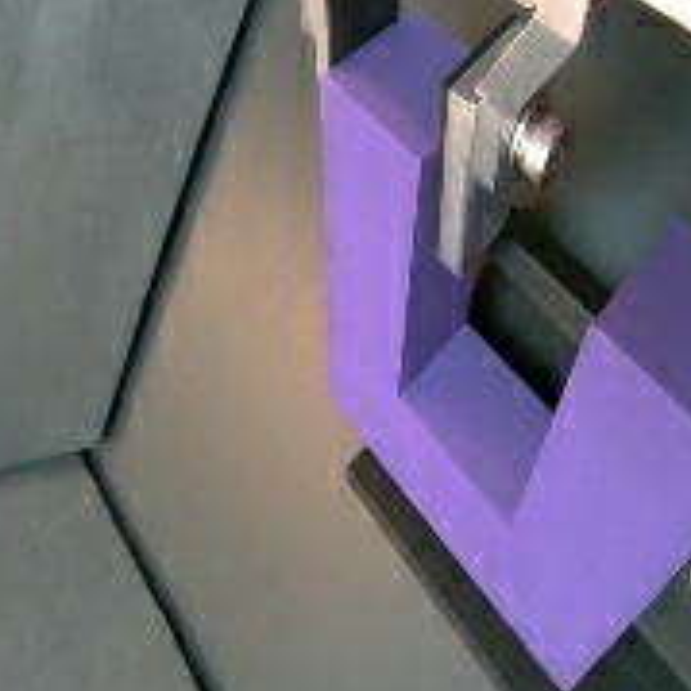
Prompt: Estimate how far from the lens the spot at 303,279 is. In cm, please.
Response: 26.5 centimetres

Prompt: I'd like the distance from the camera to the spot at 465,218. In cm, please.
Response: 12.5 centimetres

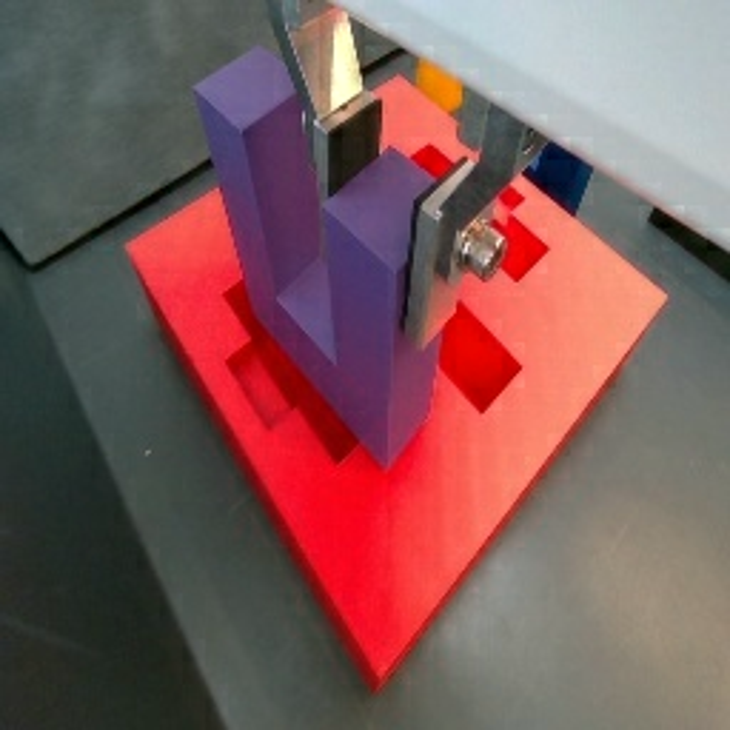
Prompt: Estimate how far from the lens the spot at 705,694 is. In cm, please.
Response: 21.6 centimetres

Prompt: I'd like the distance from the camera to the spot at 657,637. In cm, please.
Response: 22.6 centimetres

